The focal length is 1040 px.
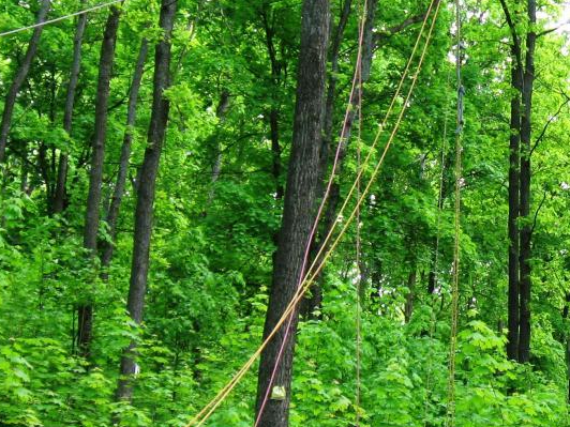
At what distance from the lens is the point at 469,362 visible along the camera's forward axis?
15.0 m

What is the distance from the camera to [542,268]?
91.6 ft

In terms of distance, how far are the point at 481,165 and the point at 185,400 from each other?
12972 millimetres

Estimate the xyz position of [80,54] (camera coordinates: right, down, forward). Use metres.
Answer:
(-5.11, -4.07, 27.15)

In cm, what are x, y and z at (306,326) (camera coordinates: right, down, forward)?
(34, 168, 1560)

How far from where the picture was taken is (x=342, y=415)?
1431 cm

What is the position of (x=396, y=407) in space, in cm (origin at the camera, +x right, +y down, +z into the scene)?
(160, 276, 1484)

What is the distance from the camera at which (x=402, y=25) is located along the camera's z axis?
2018cm

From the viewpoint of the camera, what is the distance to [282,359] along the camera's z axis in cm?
1048

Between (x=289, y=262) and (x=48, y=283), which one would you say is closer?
(x=289, y=262)

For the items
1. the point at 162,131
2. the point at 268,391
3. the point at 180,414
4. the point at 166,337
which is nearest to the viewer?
the point at 268,391

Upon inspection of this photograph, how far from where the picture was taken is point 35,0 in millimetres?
27678

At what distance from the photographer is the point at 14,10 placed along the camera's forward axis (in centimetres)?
2684

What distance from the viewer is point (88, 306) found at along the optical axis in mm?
18500

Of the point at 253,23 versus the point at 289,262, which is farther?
the point at 253,23

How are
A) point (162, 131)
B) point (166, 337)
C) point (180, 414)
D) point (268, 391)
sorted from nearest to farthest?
point (268, 391)
point (180, 414)
point (162, 131)
point (166, 337)

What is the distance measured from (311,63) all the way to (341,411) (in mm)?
5561

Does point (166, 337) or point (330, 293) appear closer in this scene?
point (330, 293)

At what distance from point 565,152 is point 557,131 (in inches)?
23.5

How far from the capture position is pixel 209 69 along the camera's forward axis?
24912 mm

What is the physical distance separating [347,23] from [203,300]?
6.59m

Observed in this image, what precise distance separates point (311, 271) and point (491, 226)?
724 inches

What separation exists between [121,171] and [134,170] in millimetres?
9417
